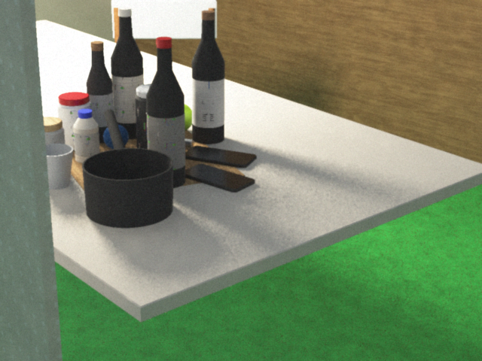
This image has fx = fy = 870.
the bottle at (86, 135) depth value (feet) = 6
camera-nearest of pixel (135, 138) and pixel (114, 166) = pixel (114, 166)
lens-to-pixel (80, 79) distance (feet) = 8
closer: pixel (296, 23) or the phone at (220, 156) = phone at (220, 156)
